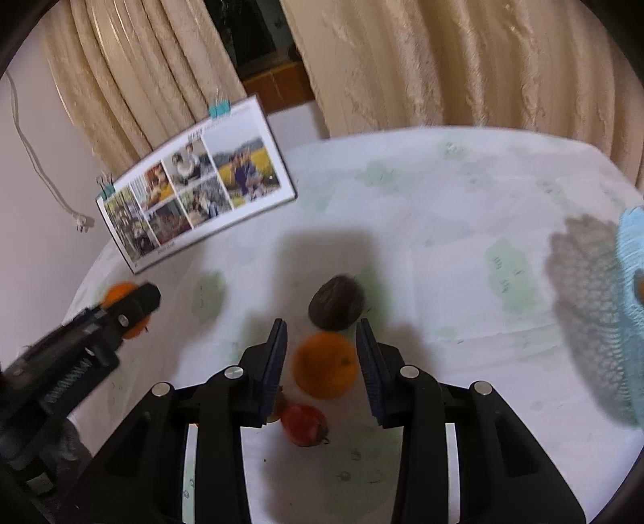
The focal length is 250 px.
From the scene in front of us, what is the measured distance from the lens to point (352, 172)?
304mm

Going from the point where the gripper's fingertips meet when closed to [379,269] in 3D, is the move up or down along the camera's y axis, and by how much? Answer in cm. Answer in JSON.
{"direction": "up", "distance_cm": 3.3}

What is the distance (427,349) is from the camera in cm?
13.8

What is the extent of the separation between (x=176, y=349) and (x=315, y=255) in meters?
0.16

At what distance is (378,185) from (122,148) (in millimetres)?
854

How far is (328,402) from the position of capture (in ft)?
0.44

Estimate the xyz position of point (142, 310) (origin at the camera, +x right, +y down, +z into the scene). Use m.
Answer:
(-0.102, 0.027, 0.115)

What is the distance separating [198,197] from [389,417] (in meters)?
0.32

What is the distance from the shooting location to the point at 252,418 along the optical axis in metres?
0.07

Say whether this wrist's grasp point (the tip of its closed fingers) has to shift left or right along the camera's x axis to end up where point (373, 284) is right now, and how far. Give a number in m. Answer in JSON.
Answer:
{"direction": "right", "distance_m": 0.040}

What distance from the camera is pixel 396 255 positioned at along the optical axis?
0.640 feet

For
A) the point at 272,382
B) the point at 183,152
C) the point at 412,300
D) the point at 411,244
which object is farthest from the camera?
the point at 183,152

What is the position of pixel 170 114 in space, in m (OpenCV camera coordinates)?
(-0.359, -0.362, 0.436)

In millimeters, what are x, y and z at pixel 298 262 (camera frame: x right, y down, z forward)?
(-19, -2, 225)

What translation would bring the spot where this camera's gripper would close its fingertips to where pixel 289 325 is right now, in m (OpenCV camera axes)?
(-0.024, 0.009, 0.054)

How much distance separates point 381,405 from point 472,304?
0.12 m

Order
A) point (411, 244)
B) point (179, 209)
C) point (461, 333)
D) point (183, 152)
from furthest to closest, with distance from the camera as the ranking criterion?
point (179, 209) > point (183, 152) > point (411, 244) > point (461, 333)

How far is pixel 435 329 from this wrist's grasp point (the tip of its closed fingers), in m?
0.08

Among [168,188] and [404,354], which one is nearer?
[404,354]

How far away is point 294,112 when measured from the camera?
0.57 metres

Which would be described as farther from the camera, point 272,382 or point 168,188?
point 168,188

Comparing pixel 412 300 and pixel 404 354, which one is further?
pixel 412 300

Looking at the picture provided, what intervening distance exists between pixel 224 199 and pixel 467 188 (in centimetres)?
28.9

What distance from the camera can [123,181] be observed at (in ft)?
0.84

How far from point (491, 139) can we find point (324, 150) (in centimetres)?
25.5

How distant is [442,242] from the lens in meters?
0.19

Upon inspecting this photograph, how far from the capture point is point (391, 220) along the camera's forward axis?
225mm
